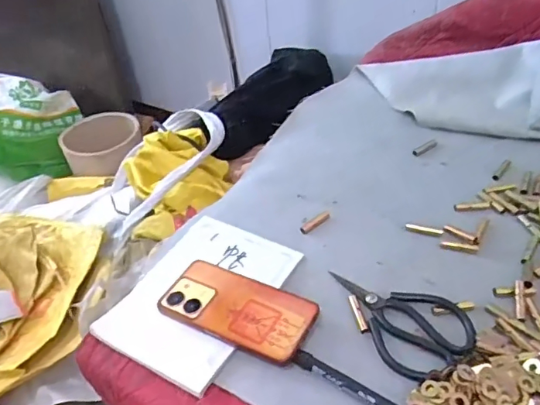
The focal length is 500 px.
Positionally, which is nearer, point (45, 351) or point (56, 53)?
point (45, 351)

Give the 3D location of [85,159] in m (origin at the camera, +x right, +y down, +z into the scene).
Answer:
(-0.483, -0.111, 1.324)

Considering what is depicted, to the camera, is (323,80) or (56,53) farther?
(56,53)

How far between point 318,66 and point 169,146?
1.081 feet

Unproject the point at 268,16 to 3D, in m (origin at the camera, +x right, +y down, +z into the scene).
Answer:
(-0.004, -0.390, 1.060)

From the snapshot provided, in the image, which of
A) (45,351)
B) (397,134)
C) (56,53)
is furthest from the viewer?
(56,53)

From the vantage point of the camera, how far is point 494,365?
0.451 metres

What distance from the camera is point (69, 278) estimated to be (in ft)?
3.171

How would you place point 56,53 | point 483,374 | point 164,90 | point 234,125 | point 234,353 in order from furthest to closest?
point 56,53
point 164,90
point 234,125
point 234,353
point 483,374

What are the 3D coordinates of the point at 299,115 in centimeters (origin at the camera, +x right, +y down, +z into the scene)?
(4.5, -13.1, 76.4)

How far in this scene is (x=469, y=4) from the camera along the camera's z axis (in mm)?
804

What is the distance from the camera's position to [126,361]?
1.666 ft

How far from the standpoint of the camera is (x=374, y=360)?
488 mm

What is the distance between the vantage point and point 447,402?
17.12 inches

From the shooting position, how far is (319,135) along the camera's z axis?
0.731 meters

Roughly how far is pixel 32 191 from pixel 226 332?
94.1cm

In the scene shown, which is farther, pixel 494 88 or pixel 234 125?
pixel 234 125

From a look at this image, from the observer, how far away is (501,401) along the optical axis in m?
0.429

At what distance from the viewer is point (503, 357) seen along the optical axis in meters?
0.458

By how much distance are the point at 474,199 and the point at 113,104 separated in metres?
1.207

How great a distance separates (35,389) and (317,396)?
592mm

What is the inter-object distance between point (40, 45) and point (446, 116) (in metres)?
1.241

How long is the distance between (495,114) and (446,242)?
0.886 ft
